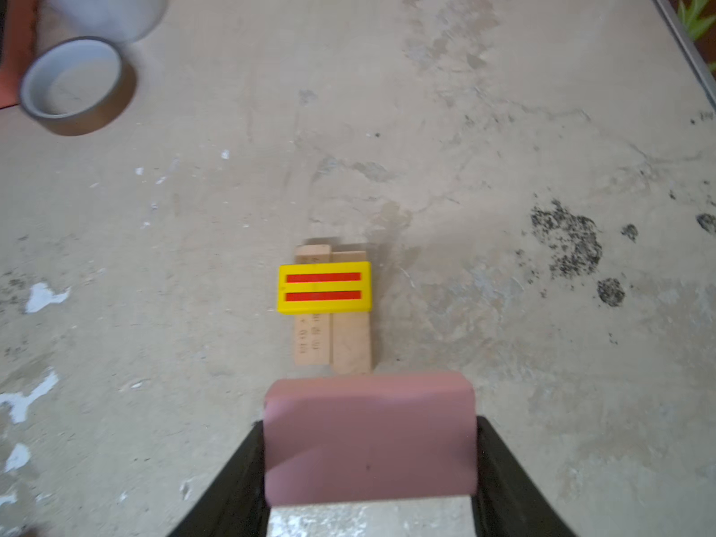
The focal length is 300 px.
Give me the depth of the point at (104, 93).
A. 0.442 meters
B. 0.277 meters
B
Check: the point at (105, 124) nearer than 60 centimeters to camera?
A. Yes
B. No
A
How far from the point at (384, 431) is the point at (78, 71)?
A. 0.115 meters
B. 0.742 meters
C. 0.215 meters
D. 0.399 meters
D
